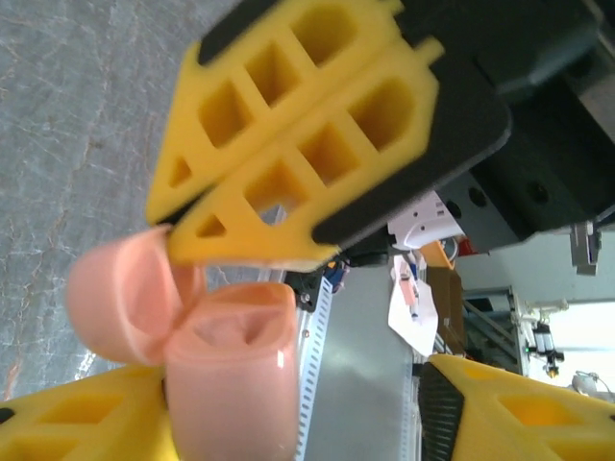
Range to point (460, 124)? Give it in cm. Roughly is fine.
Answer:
~6 centimetres
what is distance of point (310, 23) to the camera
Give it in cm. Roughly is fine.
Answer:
~7 centimetres
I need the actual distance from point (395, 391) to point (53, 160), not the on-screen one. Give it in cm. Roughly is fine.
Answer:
~71 centimetres
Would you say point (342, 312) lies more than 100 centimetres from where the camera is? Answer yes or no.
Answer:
no
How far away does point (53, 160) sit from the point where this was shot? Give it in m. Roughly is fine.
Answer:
~0.29 metres
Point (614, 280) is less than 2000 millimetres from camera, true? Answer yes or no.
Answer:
no
